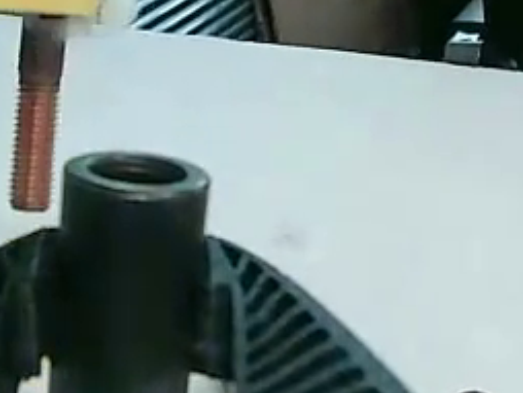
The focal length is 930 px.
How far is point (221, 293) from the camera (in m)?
0.117
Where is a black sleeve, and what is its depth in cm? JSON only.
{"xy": [126, 293], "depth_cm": 11.7}
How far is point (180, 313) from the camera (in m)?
0.120
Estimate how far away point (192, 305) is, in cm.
12.1
